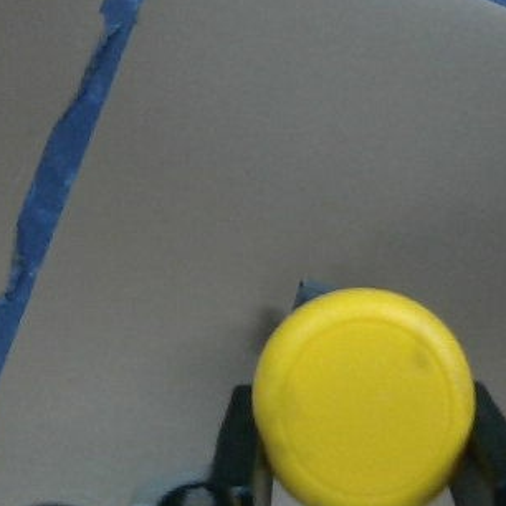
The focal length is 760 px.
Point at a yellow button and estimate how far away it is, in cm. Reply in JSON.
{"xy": [364, 397], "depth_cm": 14.4}
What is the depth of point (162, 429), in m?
0.207
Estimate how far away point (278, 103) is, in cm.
21.5
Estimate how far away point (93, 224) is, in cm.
20.4
